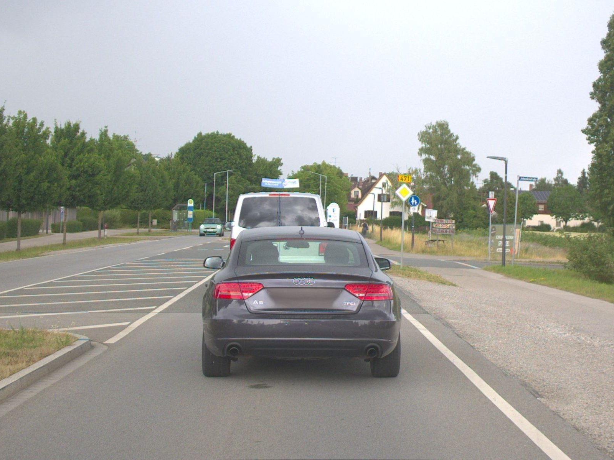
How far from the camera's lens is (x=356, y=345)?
11059 mm

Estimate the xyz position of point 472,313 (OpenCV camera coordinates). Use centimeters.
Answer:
(274, 137, 2168)

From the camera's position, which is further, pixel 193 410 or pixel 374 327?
pixel 374 327

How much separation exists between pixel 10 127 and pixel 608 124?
2640 cm

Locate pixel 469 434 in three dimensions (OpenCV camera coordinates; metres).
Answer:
(1.14, 1.42, 9.16)

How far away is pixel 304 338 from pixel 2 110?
1729 inches

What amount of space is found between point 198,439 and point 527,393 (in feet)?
11.7

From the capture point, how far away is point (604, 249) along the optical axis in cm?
4367

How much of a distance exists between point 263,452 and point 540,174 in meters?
42.2

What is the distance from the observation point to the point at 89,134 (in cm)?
7623

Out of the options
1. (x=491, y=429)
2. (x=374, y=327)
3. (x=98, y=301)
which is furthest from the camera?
(x=98, y=301)

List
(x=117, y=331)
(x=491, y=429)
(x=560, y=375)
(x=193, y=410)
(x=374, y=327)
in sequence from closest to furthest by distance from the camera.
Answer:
(x=491, y=429) < (x=193, y=410) < (x=374, y=327) < (x=560, y=375) < (x=117, y=331)

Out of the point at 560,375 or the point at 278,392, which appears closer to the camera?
the point at 278,392

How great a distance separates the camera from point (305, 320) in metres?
11.1

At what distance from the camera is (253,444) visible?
8.65 metres

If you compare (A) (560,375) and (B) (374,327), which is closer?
(B) (374,327)

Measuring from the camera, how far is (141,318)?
62.3 ft

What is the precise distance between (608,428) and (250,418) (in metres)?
2.72

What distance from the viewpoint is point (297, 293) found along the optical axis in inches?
435

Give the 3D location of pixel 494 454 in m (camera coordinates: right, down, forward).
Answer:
(1.19, 1.42, 8.38)

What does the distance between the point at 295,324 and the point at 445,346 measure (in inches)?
192

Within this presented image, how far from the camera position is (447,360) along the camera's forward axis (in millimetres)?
13783

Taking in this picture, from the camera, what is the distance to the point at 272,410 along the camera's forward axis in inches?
401
